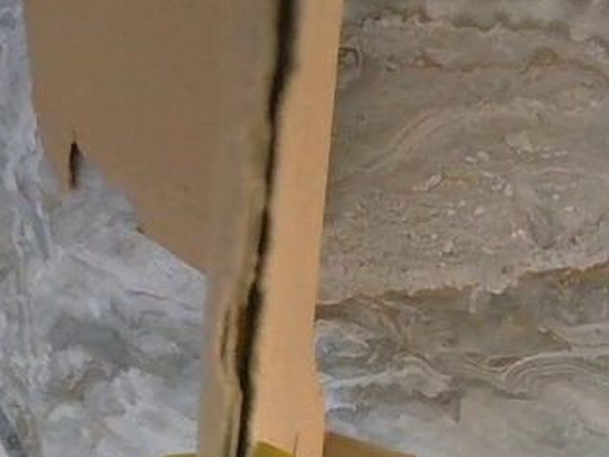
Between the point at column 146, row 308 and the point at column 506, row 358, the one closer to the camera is the point at column 506, row 358.
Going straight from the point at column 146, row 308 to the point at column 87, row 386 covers 0.11 m.
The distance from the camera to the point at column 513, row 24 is 0.30 m.
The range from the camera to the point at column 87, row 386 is 0.53 m.
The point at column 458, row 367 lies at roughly 0.36 m from the camera.
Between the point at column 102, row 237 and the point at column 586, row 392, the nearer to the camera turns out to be the point at column 586, row 392.
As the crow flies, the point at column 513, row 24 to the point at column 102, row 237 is 0.28 m.
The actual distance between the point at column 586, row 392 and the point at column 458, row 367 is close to 0.05 m.
